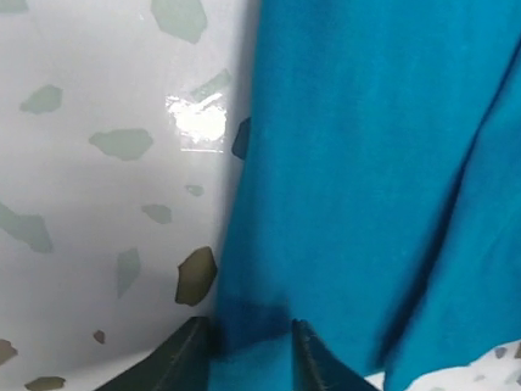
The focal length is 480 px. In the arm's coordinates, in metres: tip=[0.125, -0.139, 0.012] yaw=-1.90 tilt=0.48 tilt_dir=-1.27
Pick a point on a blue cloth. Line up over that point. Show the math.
Blue cloth: pixel (452, 124)
Going straight down, the gripper lands at: (246, 323)
Gap right in the picture ≈ 0.070 m
Gap up in the picture ≈ 0.055 m
Picture right, in the arm's axes = (cos(yaw), sin(yaw)) = (cos(-1.90), sin(-1.90)) = (-0.323, -0.946)
Picture up, in the arm's axes = (-sin(yaw), cos(yaw)) = (0.946, -0.323)
Move = gap right * picture right + gap up * picture up = 0.070 * (-0.323, -0.946) + 0.055 * (0.946, -0.323) = (0.029, -0.084) m
Goal = tip + move = (0.125, -0.139) + (0.029, -0.084) = (0.154, -0.223) m
Length of the move = sqrt(0.029^2 + (-0.084)^2) = 0.089 m
Lined up to begin with (within 0.02 m)? 0.089 >= 0.02, so no
